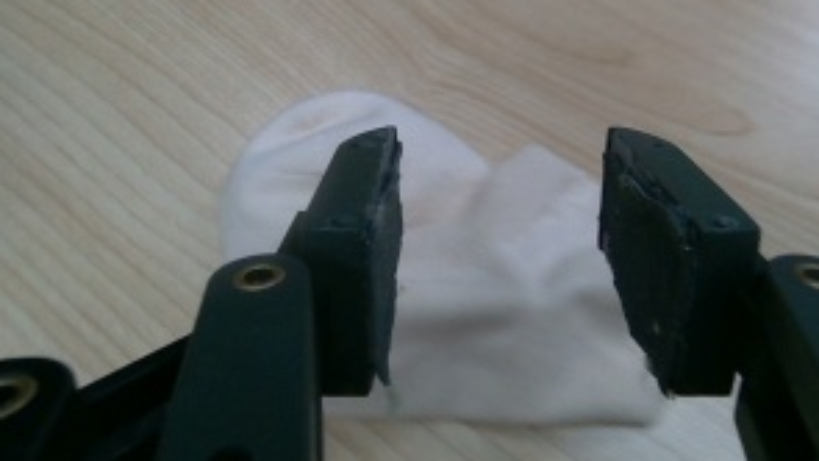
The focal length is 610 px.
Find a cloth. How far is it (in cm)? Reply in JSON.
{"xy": [514, 351], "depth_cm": 15.0}
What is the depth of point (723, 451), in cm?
14.1
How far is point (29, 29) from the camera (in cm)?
20.8
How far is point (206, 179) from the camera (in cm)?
17.8
